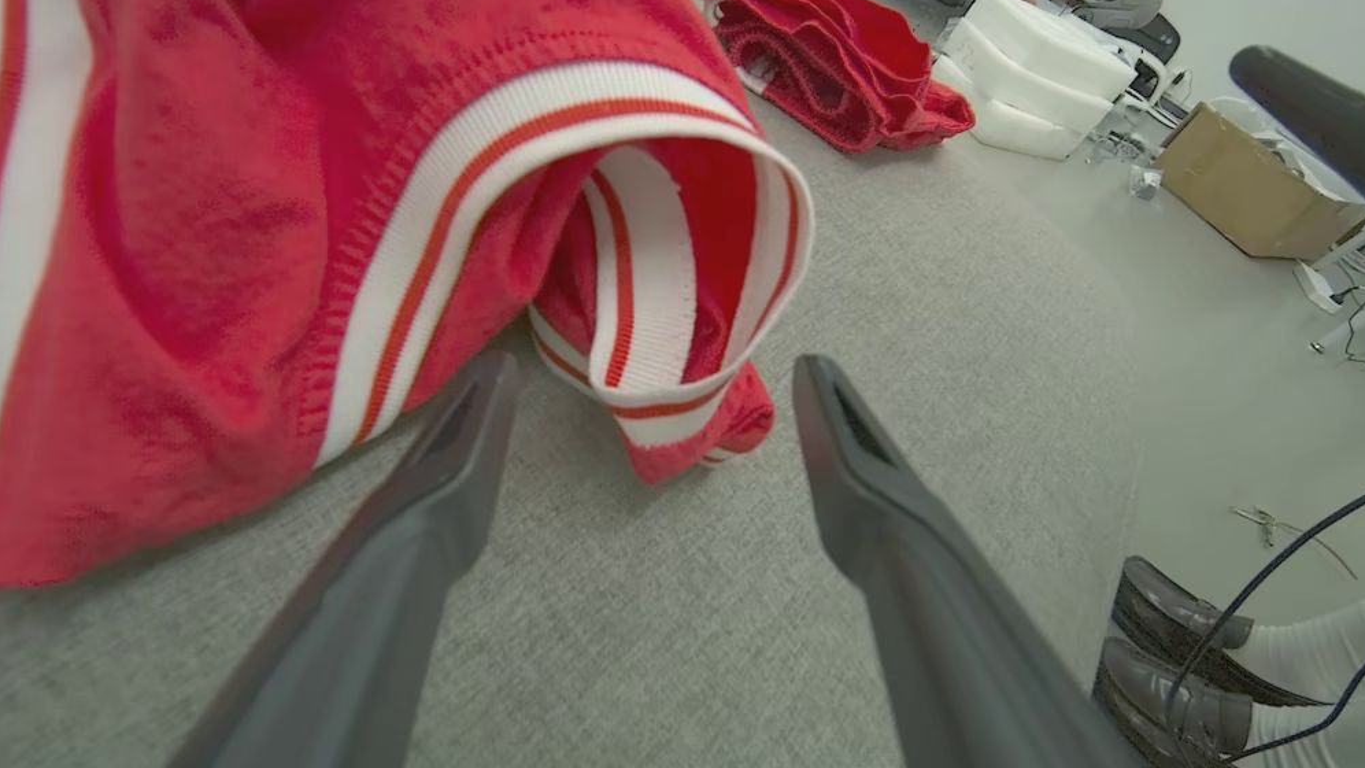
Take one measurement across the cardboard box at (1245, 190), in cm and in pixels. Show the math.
Real size ≈ 59.1 cm
Edges: (1168, 142), (1333, 246)
Apparent size = √((1333 - 1168)² + (246 - 142)²) = 195 px
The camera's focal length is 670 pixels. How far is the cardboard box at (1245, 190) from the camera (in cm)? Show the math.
Distance from the camera = focal length · real size / apparent size = 670 · 59.1 / 195 = 203.1 cm
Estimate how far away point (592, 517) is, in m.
0.152
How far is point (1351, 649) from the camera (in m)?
0.566
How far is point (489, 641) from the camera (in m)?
0.126
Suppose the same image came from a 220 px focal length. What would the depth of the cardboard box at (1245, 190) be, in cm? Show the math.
Distance from the camera = focal length · real size / apparent size = 220 · 59.1 / 195 = 66.7 cm
